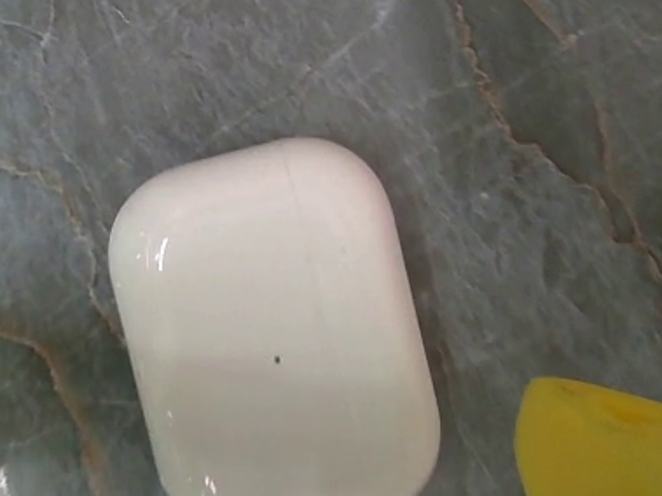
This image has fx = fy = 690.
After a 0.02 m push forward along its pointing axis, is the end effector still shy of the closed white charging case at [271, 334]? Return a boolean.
false
